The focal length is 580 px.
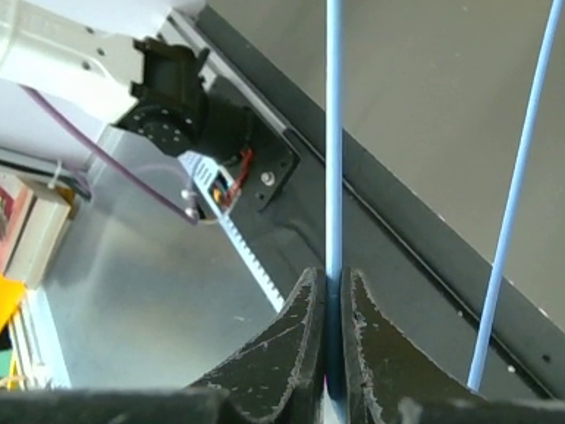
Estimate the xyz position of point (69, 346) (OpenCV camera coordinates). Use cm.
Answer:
(-29.6, 18.9, 84.7)

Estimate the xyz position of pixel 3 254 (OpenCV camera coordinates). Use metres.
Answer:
(-0.405, 0.062, 0.893)

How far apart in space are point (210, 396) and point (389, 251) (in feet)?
1.422

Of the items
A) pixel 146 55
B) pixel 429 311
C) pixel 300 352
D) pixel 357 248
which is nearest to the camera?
pixel 300 352

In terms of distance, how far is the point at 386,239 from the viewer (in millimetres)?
463

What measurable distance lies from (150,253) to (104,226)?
142 mm

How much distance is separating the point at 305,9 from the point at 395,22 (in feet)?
0.447

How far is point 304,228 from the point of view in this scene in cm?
53.5

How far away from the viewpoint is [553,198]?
0.366 metres

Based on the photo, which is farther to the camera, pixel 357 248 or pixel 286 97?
pixel 286 97

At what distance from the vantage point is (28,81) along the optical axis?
47.7cm

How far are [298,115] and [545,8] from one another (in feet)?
0.864

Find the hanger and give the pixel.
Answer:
(332, 63)

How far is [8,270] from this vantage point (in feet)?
2.938

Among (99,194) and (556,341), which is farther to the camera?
(99,194)

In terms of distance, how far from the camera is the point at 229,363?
0.291 feet

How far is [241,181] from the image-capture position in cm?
61.3

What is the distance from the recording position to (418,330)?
0.422 metres
